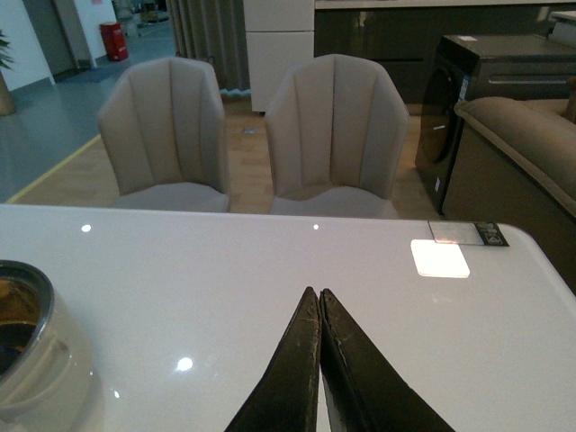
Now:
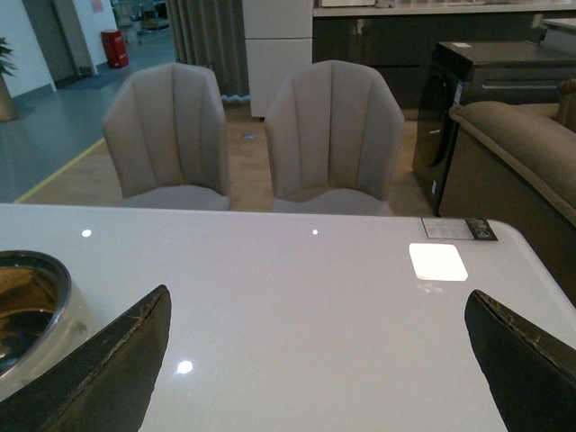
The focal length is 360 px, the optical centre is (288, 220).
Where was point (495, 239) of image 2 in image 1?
[506, 245]
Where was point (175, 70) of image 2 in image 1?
[172, 64]
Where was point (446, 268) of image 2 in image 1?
[454, 275]
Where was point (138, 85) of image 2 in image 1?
[134, 80]
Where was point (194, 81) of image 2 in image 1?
[193, 75]
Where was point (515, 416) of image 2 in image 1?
on the gripper
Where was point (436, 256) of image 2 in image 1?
[443, 262]
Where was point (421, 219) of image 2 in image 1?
[428, 222]
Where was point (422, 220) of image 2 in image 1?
[429, 223]
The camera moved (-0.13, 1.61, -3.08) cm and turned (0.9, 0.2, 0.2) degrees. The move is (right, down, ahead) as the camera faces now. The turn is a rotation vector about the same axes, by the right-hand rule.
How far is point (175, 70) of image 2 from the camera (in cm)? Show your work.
In image 1: (172, 64)
Lens distortion: small
With the camera's turn undone = (172, 64) rotated by (-0.9, -0.2, -0.2) degrees = (171, 71)
Shift in x = 171 - 175 = -4 px, too small to triangulate
Depth by eye ~ 114.7 cm
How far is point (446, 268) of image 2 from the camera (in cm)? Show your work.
In image 1: (454, 275)
Lens distortion: small
With the camera's turn undone = (454, 275) rotated by (-0.9, -0.2, -0.2) degrees = (453, 280)
Shift in y = 280 - 268 = 12 px
Pixels from centre = 280 - 220 = 60 px
Depth = (focal length * move down - pixels from centre * move ahead) / shift = (360 * 1.61 - 60 * (-3.08)) / 12 = (579.6 - (-184.8)) / 12 = 764.4 / 12 = 63.7 cm
